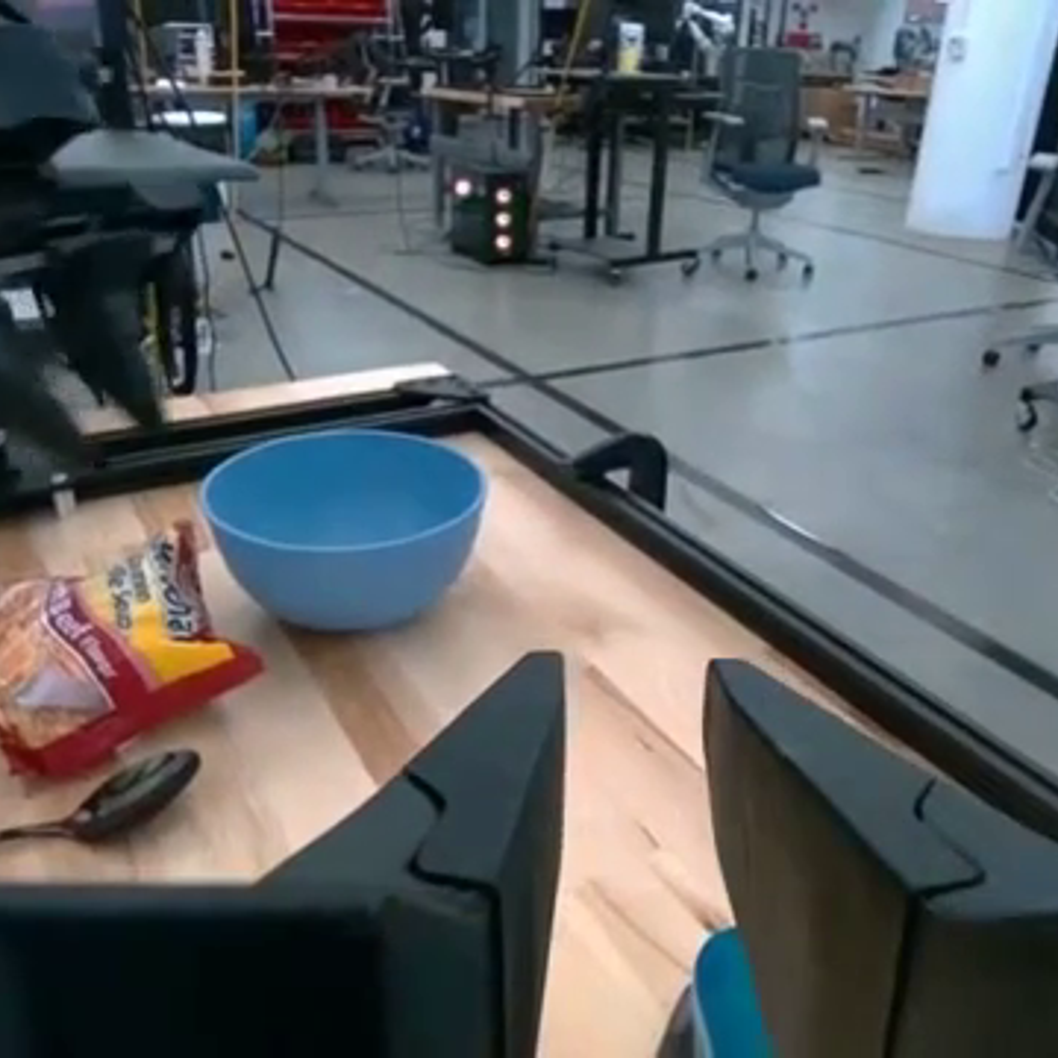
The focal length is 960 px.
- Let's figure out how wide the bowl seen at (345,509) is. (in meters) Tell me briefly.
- Measured across, the bowl seen at (345,509) comes to 0.129m.
